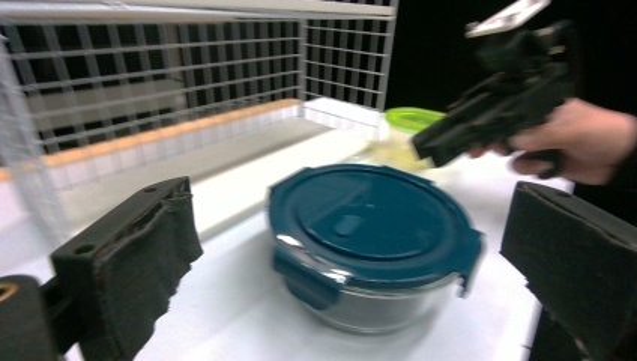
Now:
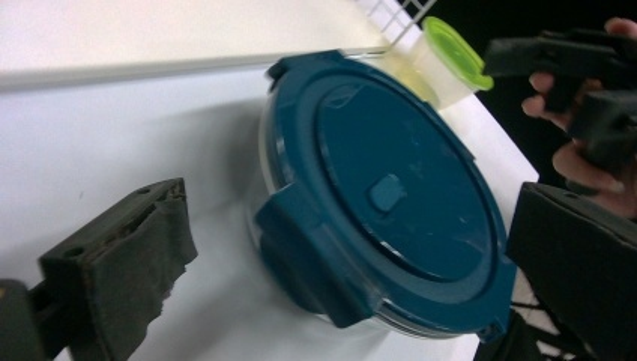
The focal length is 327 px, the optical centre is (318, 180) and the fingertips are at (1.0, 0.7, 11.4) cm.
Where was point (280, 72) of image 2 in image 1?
[271, 196]
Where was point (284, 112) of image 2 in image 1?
[274, 212]
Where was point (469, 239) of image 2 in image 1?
[428, 229]
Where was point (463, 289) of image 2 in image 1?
[428, 257]
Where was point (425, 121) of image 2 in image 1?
[383, 176]
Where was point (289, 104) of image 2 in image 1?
[276, 208]
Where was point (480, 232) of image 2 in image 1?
[439, 222]
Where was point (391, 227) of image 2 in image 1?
[354, 241]
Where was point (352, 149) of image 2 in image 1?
[323, 212]
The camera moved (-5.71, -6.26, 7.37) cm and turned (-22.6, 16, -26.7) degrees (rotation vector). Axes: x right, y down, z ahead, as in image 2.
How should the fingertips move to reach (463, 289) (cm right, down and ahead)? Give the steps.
In image 1: (428, 257)
Lens distortion: small
With the camera's turn undone = (428, 257) rotated by (22.6, -16, 26.7) degrees = (319, 147)
Parallax in x = 319 - 463 = -144 px
Pixels from centre = 319 - 318 = 1 px
Depth = (focal length * move right - pixels from centre * move ahead) / parallax = (327 * (-5.71) - 1 * 7.37) / (-144) = (-1867.17 - 7.37) / (-144) = -1874.54 / (-144) = 13.0 cm
Right of the camera = (x - centre x) * depth / focal length = (463 - 318) * 13.0 / 327 = 5.8 cm
Down from the camera = (y - centre y) * depth / focal length = (289 - 180) * 13.0 / 327 = 4.3 cm
Offset = (right, down, depth) - fingertips = (5.8, 4.3, 13.0) - (1.0, 0.7, 11.4) = (4.8, 3.6, 1.6) cm
Between the fingers? no
